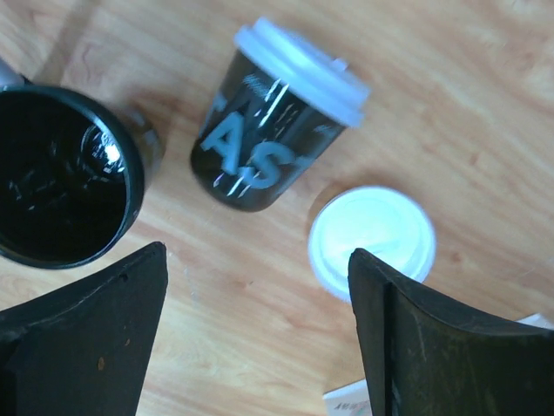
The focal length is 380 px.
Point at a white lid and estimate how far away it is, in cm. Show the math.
Pixel: (371, 218)
Opposite edges: (309, 256), (431, 223)
Apparent size = sqrt((431 - 309)^2 + (256 - 223)^2) = 126 px
Actual size ≈ 9.8 cm
Distance from the camera = focal length * actual size / apparent size = 380 * 9.8 / 126 = 29.6 cm
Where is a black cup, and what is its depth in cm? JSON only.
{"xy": [48, 163], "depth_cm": 22.7}
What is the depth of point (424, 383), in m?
0.073
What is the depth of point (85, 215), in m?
0.231
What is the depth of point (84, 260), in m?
0.189
